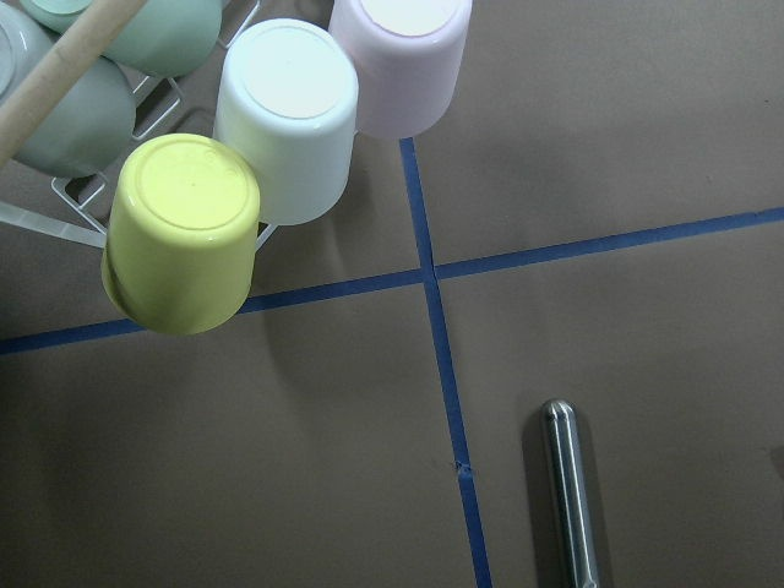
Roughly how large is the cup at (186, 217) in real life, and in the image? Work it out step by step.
True size ≈ 9.8 cm
Endpoints: (165, 333), (201, 136)
Apparent size = √((201 − 165)² + (333 − 136)²) = 200 px
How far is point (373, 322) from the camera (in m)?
0.39
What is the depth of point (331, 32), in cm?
26.2
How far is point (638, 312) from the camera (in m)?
0.39
